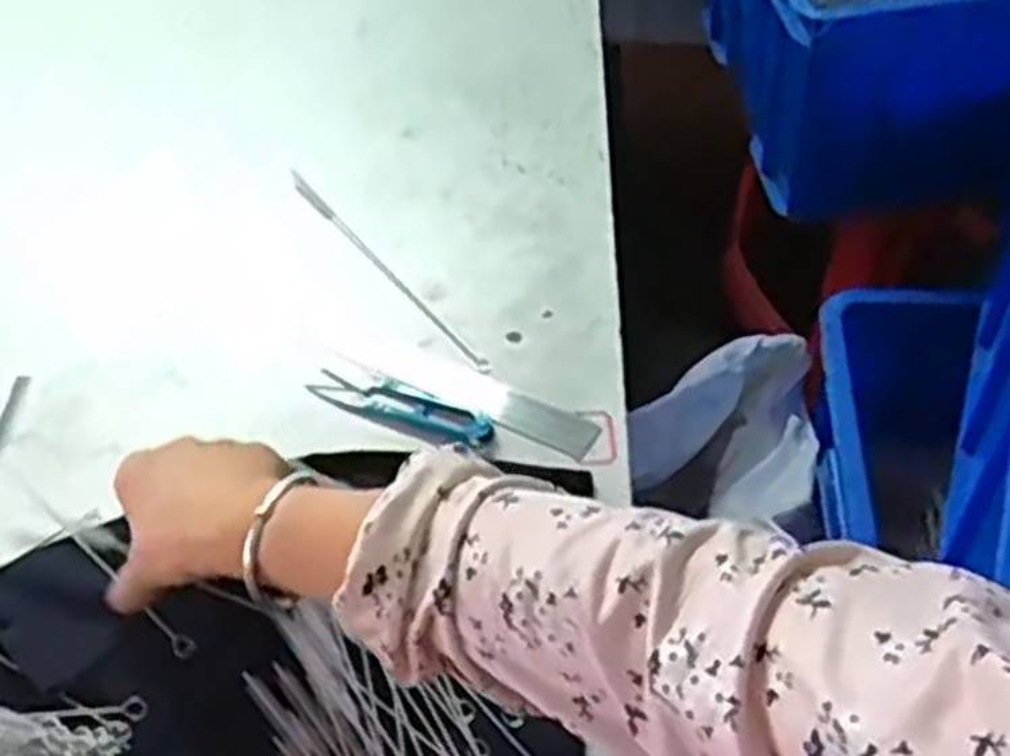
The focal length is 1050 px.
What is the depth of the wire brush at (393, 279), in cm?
70.9
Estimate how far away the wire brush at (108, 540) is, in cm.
55.9
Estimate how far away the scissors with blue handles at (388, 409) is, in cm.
62.3
